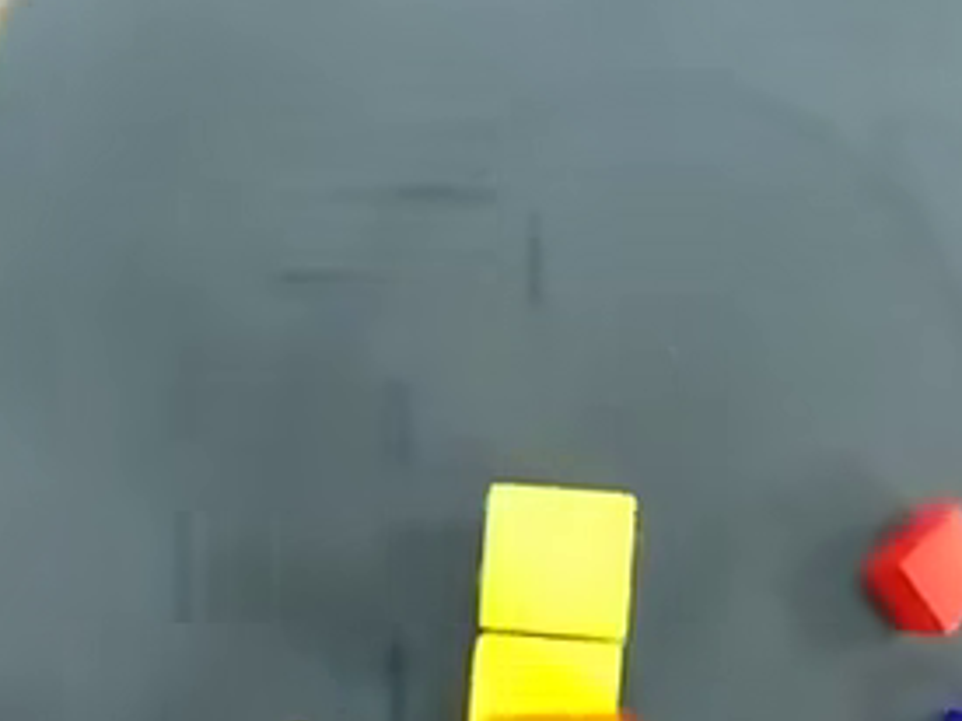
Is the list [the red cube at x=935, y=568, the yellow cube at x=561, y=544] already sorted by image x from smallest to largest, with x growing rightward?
No.
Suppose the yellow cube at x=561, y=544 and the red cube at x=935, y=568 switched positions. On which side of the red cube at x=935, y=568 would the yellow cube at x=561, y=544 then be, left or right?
Right.
